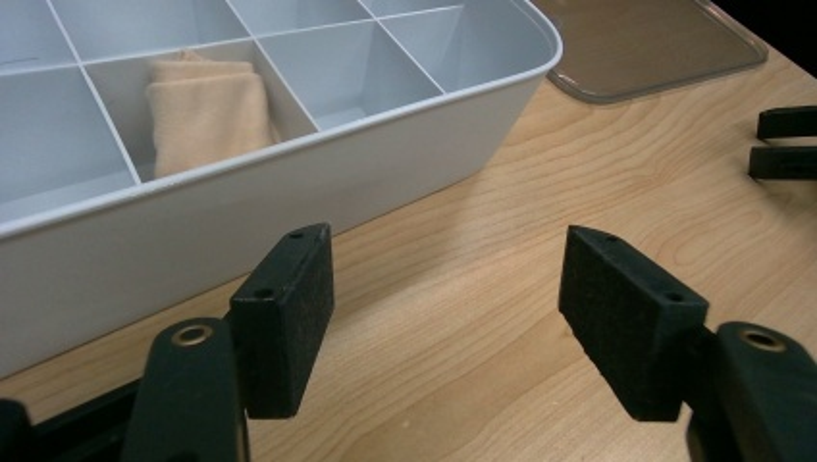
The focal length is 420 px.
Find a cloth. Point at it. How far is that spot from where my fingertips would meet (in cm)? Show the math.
Where the fingertips would meet: pixel (444, 259), depth ≈ 11.4 cm
Cloth: pixel (207, 110), depth ≈ 15.5 cm
Forward = object depth − fingertip depth = 15.5 − 11.4 = 4.1 cm
Right of the fingertips ≈ -8.5 cm
Down from the fingertips ≈ -5.3 cm
Total distance = √(forward² + right² + down²) = √(4.1² + (-8.5)² + (-5.3)²) = 10.8 cm
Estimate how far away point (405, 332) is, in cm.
18.1
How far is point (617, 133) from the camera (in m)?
0.301
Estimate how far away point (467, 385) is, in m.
0.175
